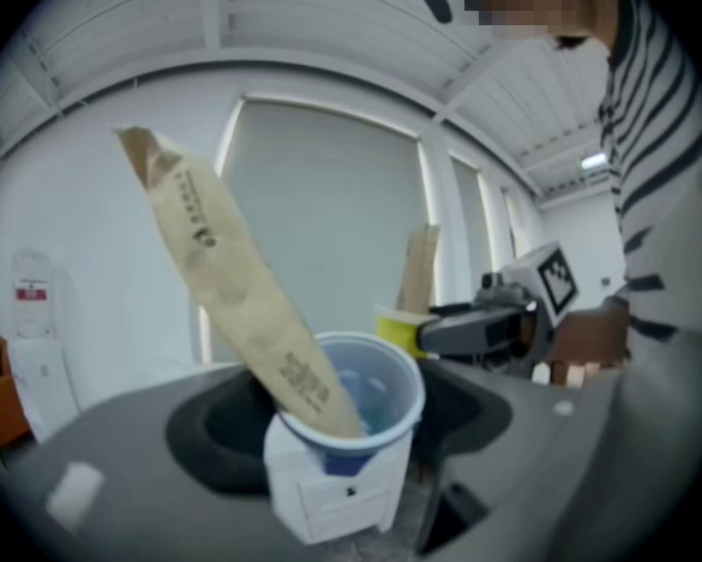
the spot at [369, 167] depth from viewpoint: 118.3 centimeters
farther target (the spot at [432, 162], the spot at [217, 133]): the spot at [432, 162]
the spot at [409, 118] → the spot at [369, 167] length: 68.1 centimeters
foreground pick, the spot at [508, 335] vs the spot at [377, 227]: the spot at [508, 335]
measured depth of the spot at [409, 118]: 118.4 centimeters
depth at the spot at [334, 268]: 104.6 centimeters
